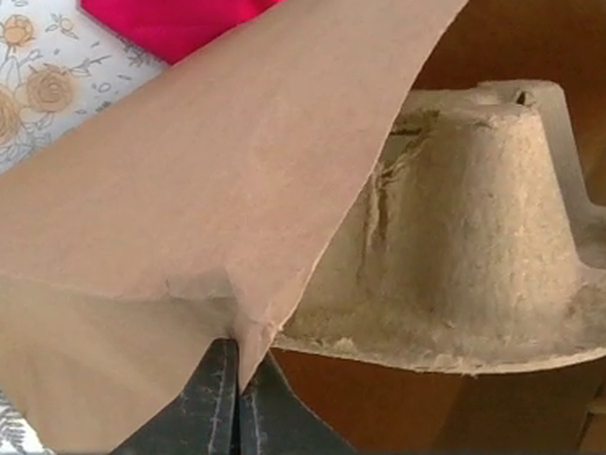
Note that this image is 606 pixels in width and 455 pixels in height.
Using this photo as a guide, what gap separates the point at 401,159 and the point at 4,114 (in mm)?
328

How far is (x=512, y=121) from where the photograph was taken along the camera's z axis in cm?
13.3

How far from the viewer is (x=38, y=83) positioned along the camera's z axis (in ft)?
1.356

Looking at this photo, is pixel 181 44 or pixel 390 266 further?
pixel 181 44

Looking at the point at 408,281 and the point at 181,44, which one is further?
the point at 181,44

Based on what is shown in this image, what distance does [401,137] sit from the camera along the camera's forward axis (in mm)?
143

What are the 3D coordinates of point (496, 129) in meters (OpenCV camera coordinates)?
(0.035, -0.018, 0.132)

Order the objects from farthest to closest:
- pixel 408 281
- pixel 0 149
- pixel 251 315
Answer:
pixel 0 149, pixel 408 281, pixel 251 315

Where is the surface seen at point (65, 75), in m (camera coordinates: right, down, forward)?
(-0.145, -0.092, 0.422)

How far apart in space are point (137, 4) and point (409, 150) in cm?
34.9

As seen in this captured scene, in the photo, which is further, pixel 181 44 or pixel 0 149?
pixel 181 44

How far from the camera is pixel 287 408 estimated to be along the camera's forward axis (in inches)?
3.96

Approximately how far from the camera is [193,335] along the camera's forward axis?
142 mm

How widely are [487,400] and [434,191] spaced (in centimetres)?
9.7

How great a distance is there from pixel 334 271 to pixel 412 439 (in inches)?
3.88

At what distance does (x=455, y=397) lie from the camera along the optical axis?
0.722ft

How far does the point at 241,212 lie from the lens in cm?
14.2

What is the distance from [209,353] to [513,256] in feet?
0.193

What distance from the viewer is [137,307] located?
0.498 ft

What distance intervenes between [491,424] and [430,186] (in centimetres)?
9.7

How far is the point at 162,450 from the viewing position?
83 mm

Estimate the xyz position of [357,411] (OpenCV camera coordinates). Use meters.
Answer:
(0.018, 0.062, 0.236)

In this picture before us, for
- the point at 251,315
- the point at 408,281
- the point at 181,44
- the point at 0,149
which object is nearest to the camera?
the point at 251,315
